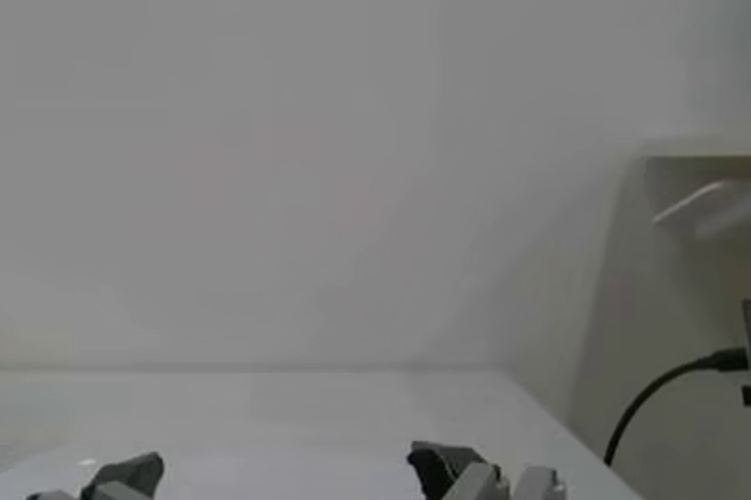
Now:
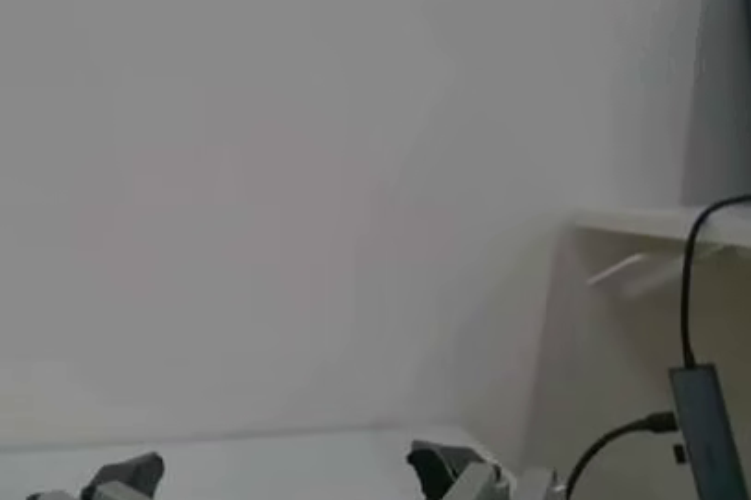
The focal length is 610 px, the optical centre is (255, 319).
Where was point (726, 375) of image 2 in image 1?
out of view
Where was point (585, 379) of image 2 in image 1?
[645, 329]
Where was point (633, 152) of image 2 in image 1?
[720, 73]
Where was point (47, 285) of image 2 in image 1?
[74, 199]
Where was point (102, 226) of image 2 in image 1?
[132, 139]
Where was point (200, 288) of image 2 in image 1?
[230, 210]
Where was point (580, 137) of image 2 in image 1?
[657, 55]
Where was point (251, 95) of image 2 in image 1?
[292, 0]
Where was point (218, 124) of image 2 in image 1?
[255, 32]
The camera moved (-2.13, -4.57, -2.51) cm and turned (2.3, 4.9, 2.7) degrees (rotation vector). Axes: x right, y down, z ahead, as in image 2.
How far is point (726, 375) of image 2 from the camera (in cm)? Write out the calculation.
Same point in image 1: out of view, so can't triangulate
Estimated depth ≈ 51.6 cm
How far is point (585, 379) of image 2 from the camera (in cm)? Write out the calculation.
Same point in image 1: (645, 329)
Lens distortion: small
With the camera's turn undone = (645, 329) rotated by (-2.3, -4.9, -2.7) degrees = (576, 336)
Shift in y = 336 - 379 = -43 px
Pixels from centre = 336 - 319 = 17 px
Depth = (focal length × move down - pixels from centre × move ahead) / shift = (610 × (-4.57) - 17 × (-2.51)) / (-43) = (-2787.7 - (-42.67)) / (-43) = -2745.03 / (-43) = 63.8 cm
